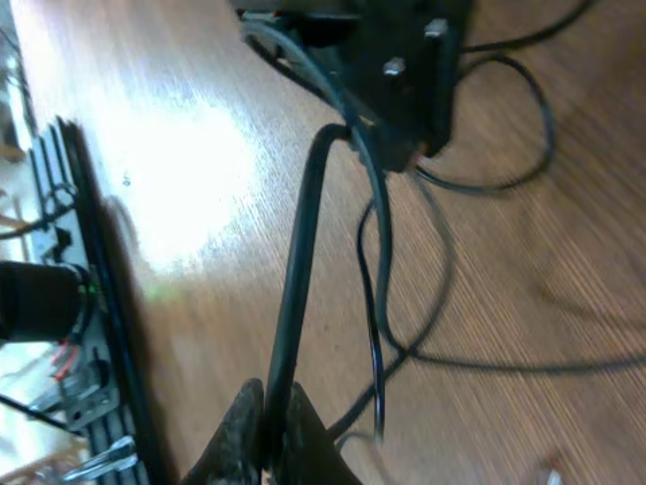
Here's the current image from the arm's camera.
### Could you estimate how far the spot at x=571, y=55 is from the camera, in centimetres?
around 24.5 centimetres

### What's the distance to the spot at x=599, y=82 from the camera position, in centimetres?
around 23.7 centimetres

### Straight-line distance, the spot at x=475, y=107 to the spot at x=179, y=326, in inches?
around 10.2 inches

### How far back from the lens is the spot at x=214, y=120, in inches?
around 13.9 inches

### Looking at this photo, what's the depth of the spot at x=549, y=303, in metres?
around 0.232 metres

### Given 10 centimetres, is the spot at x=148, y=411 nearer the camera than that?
no

